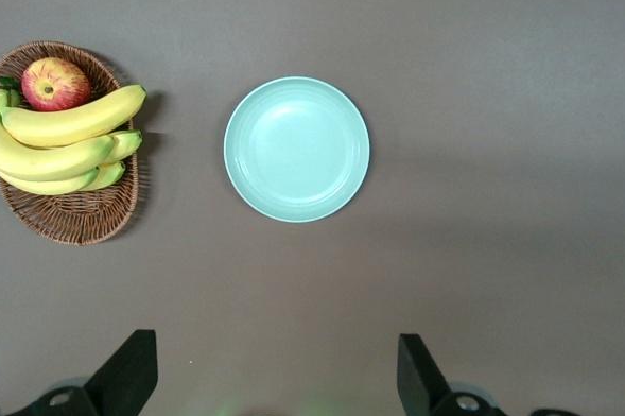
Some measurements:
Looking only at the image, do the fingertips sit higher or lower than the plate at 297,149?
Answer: lower
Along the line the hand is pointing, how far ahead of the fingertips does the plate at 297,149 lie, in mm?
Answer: 425
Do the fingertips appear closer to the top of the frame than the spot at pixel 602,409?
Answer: yes
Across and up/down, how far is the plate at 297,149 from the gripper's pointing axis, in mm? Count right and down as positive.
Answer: [1, -100]
